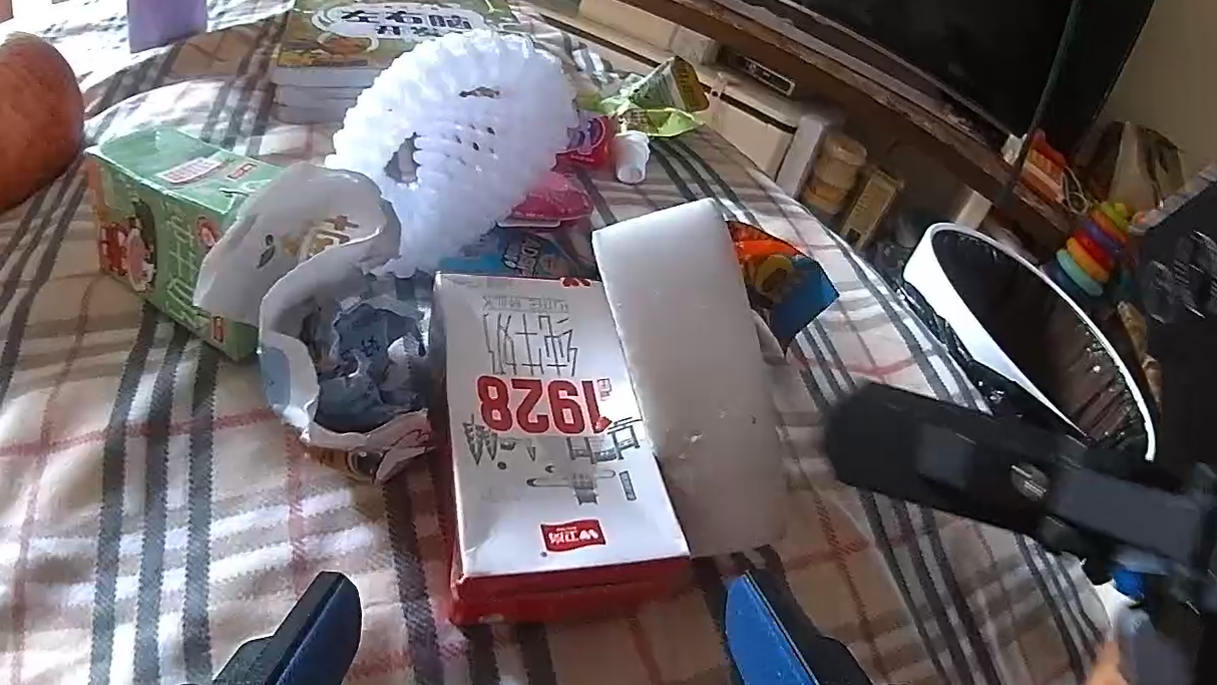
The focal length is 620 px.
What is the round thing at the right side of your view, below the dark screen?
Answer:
A white-rimmed bin with a black liner
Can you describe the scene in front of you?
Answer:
I'm looking down at a cluttered cloth-covered surface with cartons, crumpled wrappers, a white block, white netting and some books on it. Beyond it on the right are a bin with a black liner, a stack of colourful rings and a large dark screen. My gripper's blue-padded fingers show at the bottom of the view.
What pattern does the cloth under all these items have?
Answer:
Plaid, with dark and reddish stripes
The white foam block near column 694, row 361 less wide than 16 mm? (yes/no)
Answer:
no
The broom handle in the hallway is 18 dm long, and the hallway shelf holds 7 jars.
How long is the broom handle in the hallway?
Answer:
18 dm
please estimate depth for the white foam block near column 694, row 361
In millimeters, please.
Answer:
128
